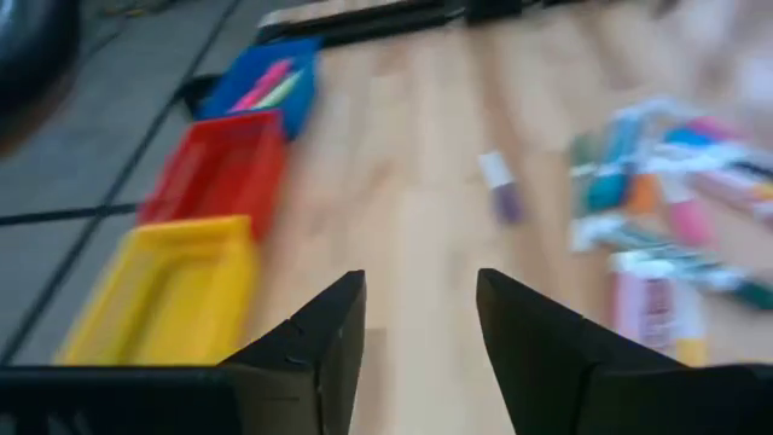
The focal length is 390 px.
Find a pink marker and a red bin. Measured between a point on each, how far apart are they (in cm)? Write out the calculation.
Pink marker: pixel (689, 219), depth ≈ 29.9 cm
Red bin: pixel (221, 175), depth ≈ 46.6 cm
Difference in the image plane ≈ 43.5 cm
Depth difference = 46.6 - 29.9 = 16.7 cm
Straight-line distance = √(difference in the image plane² + depth difference²) = √(43.5² + 16.7²) = 46.6 cm
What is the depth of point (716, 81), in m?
0.40
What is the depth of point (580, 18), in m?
0.52
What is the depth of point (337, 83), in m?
0.55
